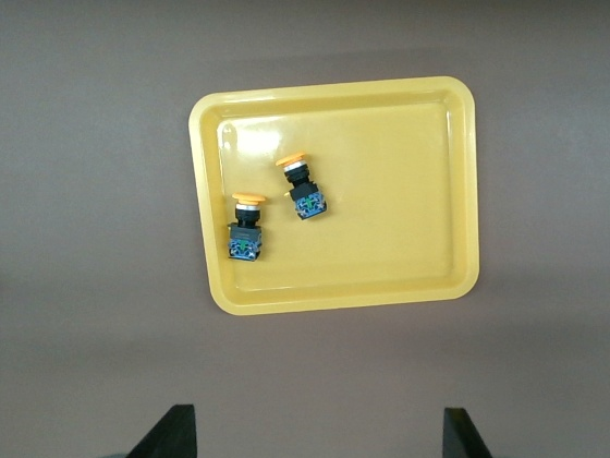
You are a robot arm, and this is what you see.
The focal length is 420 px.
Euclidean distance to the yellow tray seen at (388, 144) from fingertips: 418 mm.
